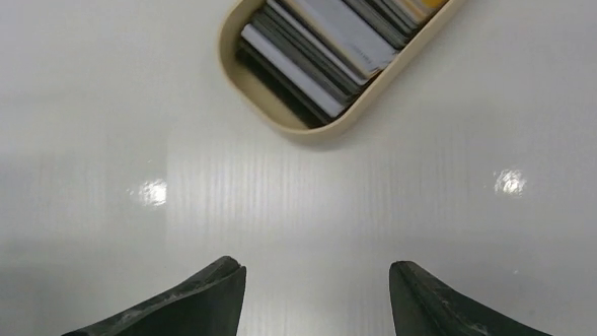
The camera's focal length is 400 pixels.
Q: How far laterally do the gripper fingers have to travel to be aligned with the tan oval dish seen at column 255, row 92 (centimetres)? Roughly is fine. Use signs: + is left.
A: +4
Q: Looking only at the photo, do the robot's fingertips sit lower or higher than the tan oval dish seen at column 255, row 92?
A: lower
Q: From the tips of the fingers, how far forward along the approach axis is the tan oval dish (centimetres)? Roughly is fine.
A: 16
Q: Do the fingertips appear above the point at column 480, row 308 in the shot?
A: yes
